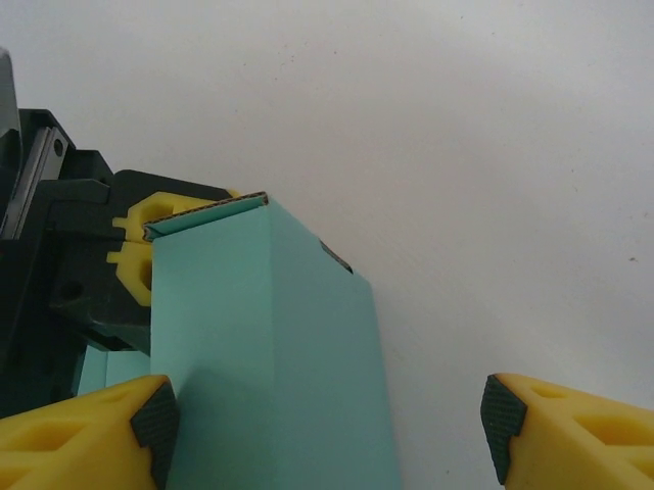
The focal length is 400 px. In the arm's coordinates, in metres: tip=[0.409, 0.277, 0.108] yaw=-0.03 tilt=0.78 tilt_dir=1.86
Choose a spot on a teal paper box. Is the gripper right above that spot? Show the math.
Teal paper box: at (267, 336)
Spot straight below the gripper: (393, 377)
Gap right in the image ≈ -0.013 m
Gap up in the image ≈ 0.014 m
Image right, in the arm's axes = (cos(yaw), sin(yaw)) = (cos(-0.03), sin(-0.03)) = (1.000, -0.030)
Image up, in the arm's axes = (-sin(yaw), cos(yaw)) = (0.030, 1.000)
Move = gap right · image right + gap up · image up = -0.013 · (1.000, -0.030) + 0.014 · (0.030, 1.000) = (-0.013, 0.014) m
Target = tip + move = (0.409, 0.277) + (-0.013, 0.014) = (0.396, 0.291) m
Length of the move = √((-0.013)² + 0.014²) = 0.019 m
Lined up (within 0.02 m)? 0.019 < 0.02, so yes
